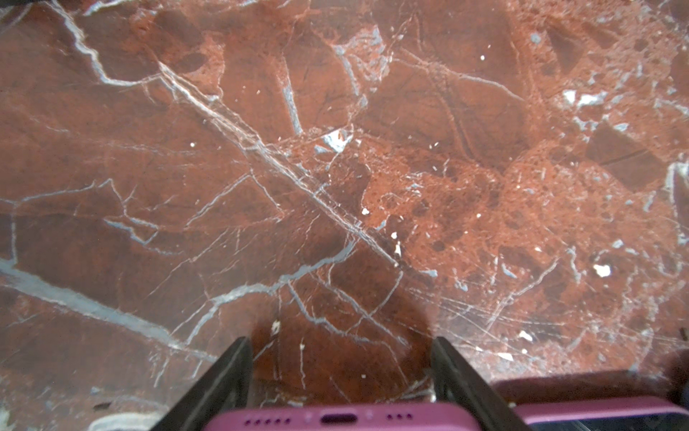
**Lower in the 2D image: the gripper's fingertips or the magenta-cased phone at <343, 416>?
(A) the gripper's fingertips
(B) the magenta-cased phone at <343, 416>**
B

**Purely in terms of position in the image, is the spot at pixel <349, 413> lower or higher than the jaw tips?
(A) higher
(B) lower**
B

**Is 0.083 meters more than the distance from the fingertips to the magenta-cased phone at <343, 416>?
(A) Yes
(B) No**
A

